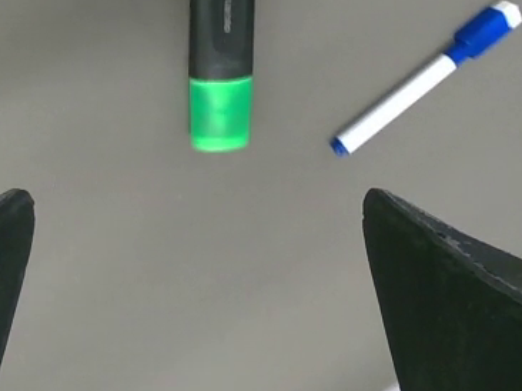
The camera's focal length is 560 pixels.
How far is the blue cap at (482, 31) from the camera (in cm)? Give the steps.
True size ≈ 4.1 cm
Edges: (449, 58), (515, 6)
Size in the image = √((515 - 449)² + (58 - 6)²) = 84 px
Distance = focal length × true size / size in the image = 560 × 4.1 / 84 = 27.3 cm
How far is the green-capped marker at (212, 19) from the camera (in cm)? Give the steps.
True size ≈ 2.5 cm
Edges: (191, 19), (252, 20)
Size in the image = √((252 - 191)² + (20 - 19)²) = 61 px
Distance = focal length × true size / size in the image = 560 × 2.5 / 61 = 23.0 cm
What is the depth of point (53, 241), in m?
0.257
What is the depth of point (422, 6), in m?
0.264
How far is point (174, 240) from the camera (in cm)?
27.9
